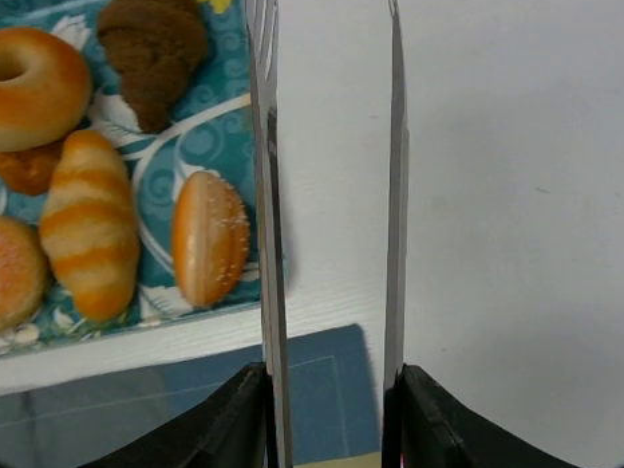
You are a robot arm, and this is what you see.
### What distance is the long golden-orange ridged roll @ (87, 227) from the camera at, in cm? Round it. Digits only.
34

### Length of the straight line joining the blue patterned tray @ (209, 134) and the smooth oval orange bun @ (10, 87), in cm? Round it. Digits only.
12

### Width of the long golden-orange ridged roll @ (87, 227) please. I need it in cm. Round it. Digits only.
6

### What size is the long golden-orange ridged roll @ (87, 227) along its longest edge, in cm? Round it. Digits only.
13

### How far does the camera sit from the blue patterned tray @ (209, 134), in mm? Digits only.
368

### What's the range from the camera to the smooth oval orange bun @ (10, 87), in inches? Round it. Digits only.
13

